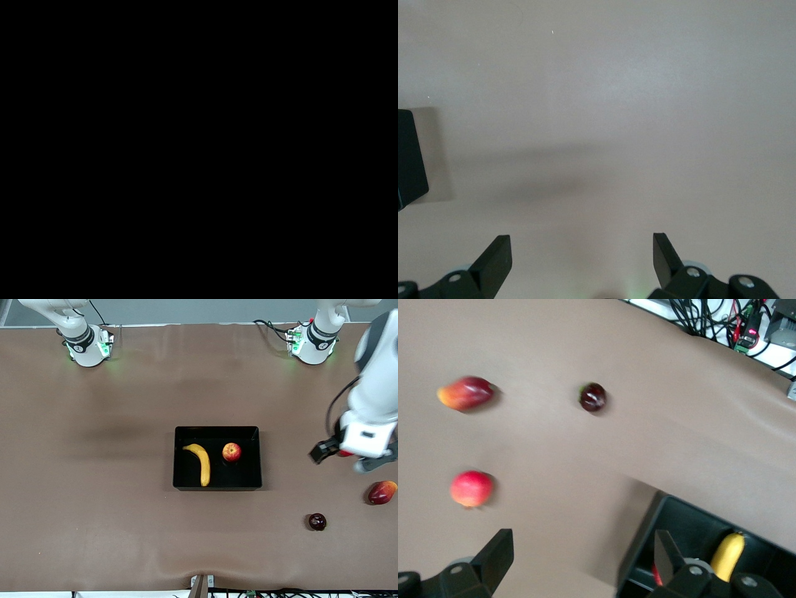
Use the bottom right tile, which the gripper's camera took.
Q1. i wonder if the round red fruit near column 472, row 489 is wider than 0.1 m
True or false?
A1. false

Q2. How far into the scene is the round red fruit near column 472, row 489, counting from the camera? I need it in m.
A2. 0.509 m

